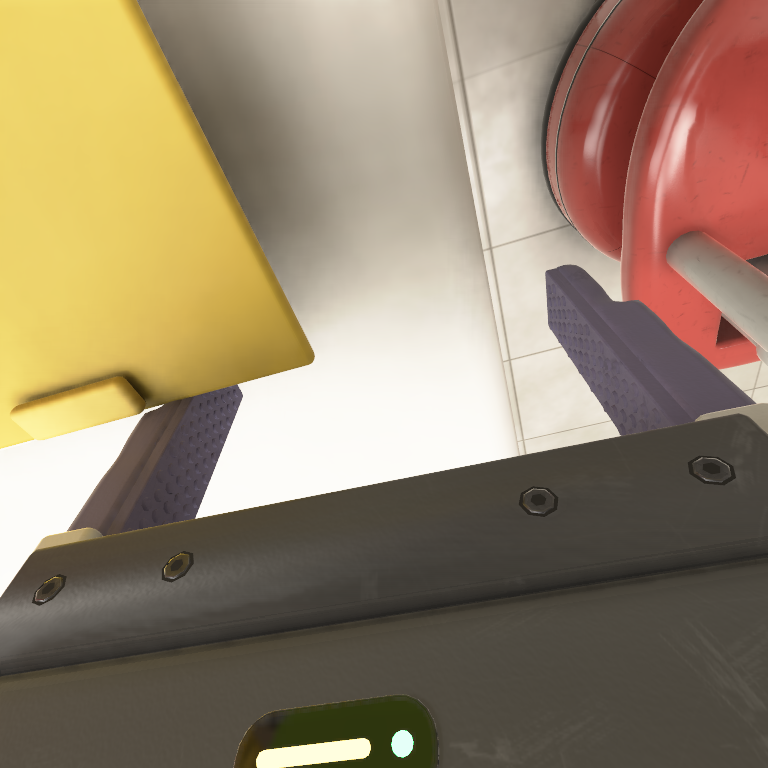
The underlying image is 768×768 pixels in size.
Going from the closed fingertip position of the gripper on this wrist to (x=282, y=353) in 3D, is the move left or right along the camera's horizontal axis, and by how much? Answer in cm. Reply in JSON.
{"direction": "left", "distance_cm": 2.6}

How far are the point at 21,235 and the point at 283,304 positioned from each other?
57mm

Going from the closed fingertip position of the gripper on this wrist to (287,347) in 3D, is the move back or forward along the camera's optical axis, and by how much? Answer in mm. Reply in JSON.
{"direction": "back", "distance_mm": 32}

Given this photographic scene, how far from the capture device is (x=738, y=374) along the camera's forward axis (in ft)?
3.837

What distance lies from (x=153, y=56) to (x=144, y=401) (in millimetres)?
82

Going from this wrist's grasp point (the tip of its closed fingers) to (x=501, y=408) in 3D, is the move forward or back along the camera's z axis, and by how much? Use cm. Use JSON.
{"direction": "forward", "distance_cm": 5.2}

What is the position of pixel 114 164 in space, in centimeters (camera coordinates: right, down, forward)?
(-5.4, -4.4, 9.1)

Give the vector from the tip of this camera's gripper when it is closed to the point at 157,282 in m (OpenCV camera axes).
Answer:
(-0.052, -0.008, -0.045)

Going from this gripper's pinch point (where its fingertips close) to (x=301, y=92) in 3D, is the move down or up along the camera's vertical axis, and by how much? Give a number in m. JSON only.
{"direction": "up", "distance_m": 0.063}

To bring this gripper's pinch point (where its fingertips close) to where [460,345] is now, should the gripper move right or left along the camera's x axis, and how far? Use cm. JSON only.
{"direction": "right", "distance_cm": 3.0}

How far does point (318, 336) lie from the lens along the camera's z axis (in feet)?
0.567

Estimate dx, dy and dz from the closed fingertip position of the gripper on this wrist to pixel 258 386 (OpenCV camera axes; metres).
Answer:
(-0.051, 0.016, 0.035)

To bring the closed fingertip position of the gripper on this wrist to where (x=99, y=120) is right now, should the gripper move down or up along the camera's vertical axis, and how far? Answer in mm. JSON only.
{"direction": "up", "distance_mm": 34}

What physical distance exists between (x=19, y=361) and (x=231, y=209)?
7.5 centimetres

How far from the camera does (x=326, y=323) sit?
16.9 centimetres

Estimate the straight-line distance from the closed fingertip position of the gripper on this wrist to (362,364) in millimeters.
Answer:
32

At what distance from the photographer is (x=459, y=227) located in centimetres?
15.0

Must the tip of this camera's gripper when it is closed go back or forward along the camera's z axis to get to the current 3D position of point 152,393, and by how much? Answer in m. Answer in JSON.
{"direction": "back", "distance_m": 0.023}

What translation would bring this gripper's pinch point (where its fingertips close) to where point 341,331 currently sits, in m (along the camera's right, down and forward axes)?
(-0.015, -0.004, 0.020)

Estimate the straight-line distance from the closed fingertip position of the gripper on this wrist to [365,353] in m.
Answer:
0.027
